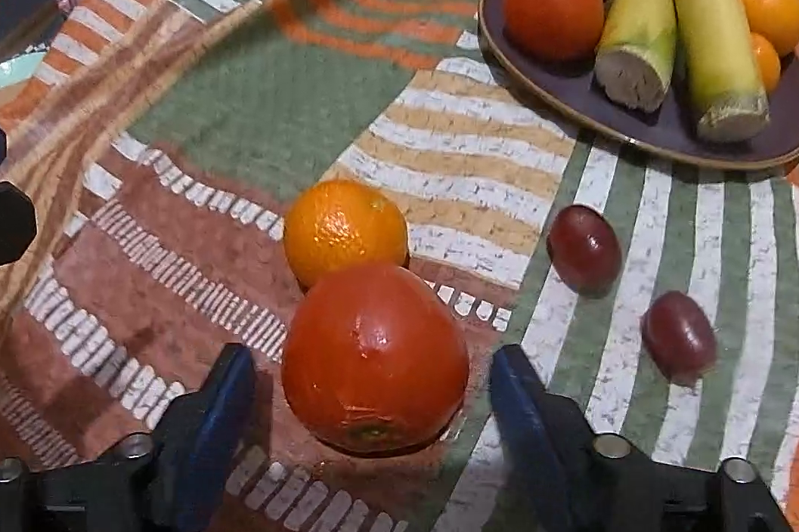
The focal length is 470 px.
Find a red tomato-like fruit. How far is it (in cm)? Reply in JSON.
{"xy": [376, 352], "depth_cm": 9.2}
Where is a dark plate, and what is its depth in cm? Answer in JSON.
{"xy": [565, 86], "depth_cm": 18.5}
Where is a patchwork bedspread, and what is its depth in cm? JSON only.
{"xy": [263, 52], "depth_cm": 23.5}
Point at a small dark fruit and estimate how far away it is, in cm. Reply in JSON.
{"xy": [679, 335], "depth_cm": 10.8}
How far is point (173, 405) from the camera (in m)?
0.09
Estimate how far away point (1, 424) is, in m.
0.11
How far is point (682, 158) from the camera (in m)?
0.14
